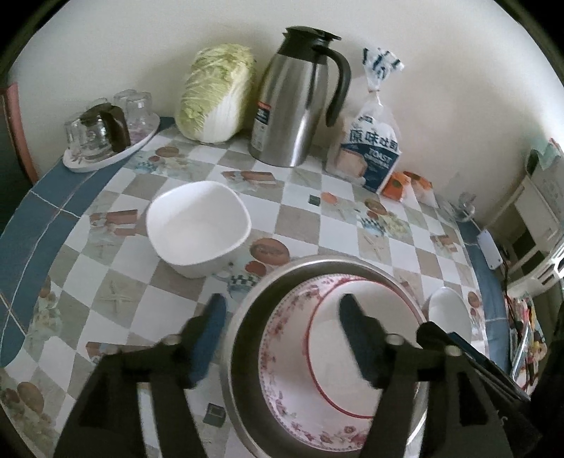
Estimate depth: the squarish white bowl near (198, 227). [centimeters] Reply in plain English.
=> The camera sees the squarish white bowl near (198, 227) at a depth of 28.1 centimeters.
Estimate depth: the floral plate near (282, 384). [centimeters] Reply in plain English.
=> The camera sees the floral plate near (282, 384) at a depth of 15.9 centimeters.
Estimate depth: the round white bowl near (449, 317). [centimeters] Reply in plain English.
=> The camera sees the round white bowl near (449, 317) at a depth of 24.6 centimeters.
Estimate depth: the steel thermos jug near (300, 99). [centimeters] Reply in plain English.
=> The camera sees the steel thermos jug near (300, 99) at a depth of 30.9 centimeters.
